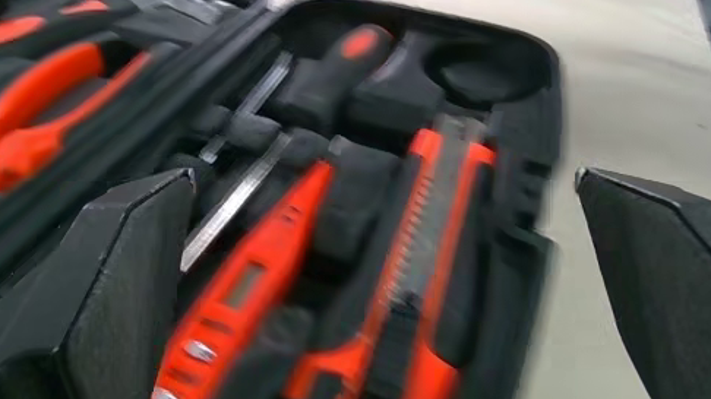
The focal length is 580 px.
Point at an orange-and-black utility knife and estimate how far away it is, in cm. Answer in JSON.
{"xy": [375, 380], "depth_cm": 14.2}
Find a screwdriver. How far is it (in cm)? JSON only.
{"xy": [258, 274], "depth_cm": 16.5}
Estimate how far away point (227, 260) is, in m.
0.17
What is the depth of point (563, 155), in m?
0.25
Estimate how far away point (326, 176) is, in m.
0.20
